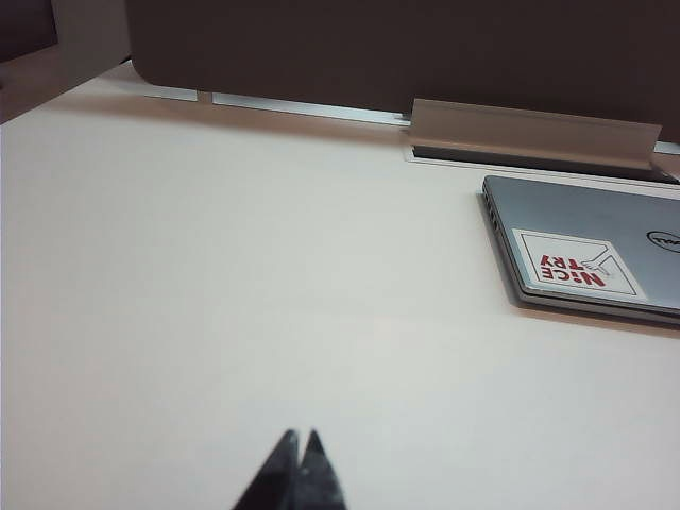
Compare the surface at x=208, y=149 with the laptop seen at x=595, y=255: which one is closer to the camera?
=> Going with the laptop seen at x=595, y=255.
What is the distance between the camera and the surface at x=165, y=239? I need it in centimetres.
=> Its depth is about 41.9cm.
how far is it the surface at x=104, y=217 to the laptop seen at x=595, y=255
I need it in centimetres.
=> Roughly 44.3cm in a straight line.
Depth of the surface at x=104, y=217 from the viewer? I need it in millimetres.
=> That's 442mm.
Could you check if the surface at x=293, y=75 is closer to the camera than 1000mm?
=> Yes.
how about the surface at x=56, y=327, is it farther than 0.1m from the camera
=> Yes.
